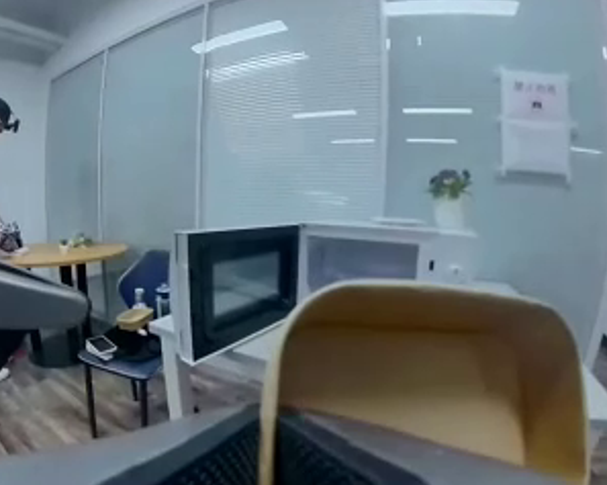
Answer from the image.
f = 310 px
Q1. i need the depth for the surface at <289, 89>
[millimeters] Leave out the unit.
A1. 1553

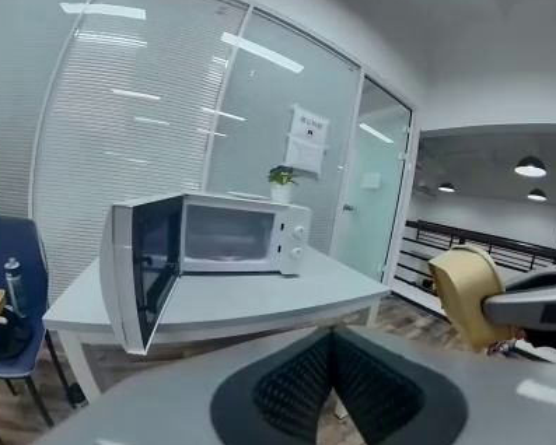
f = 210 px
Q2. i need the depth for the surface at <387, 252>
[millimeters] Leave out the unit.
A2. 2303

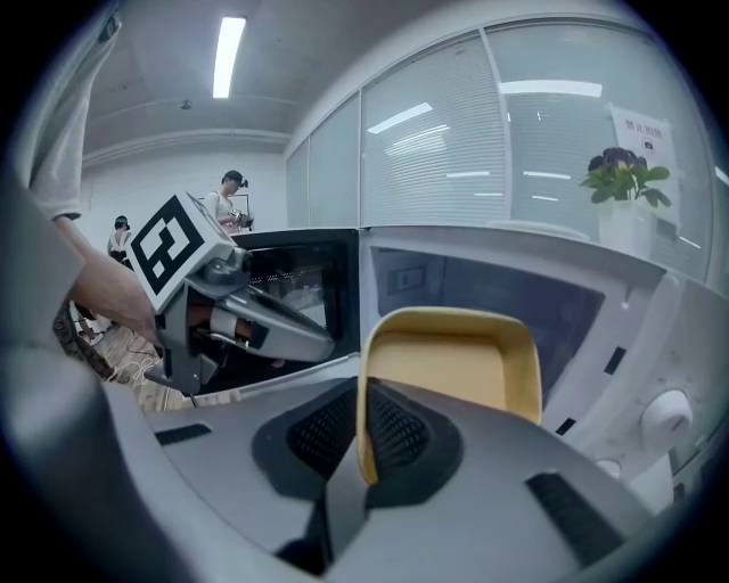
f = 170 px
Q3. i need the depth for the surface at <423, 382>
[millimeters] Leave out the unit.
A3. 137

